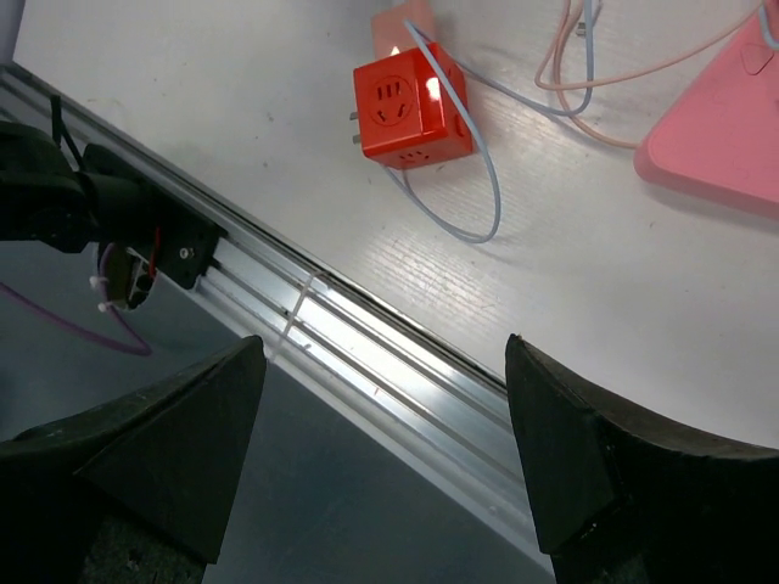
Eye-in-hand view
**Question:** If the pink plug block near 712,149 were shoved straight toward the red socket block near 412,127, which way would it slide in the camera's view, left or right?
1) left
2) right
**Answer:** 1

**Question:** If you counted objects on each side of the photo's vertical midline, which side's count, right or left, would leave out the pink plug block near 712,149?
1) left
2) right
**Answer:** 1

